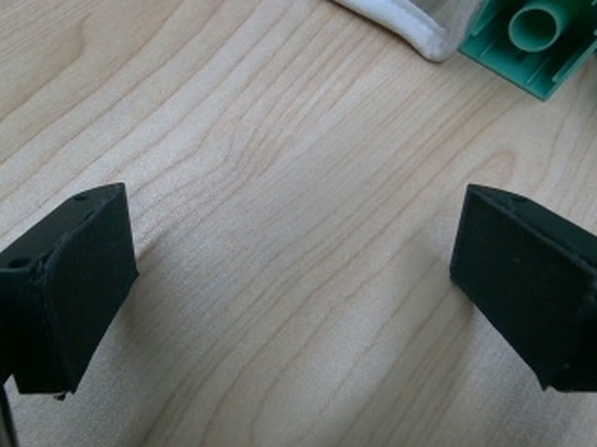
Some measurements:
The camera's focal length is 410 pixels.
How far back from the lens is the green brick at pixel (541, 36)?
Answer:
11.8cm or so.
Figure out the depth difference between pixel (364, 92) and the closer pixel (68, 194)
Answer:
Around 2.1cm deeper.
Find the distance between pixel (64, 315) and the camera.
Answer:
Around 6.1cm.
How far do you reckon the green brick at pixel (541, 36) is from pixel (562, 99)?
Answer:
~2.4cm
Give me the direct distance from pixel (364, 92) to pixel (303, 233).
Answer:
About 5.1cm apart.
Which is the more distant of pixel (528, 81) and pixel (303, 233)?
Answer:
Pixel (528, 81) sits farther back.
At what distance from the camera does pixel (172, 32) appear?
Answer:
Roughly 12.9cm from the viewpoint.
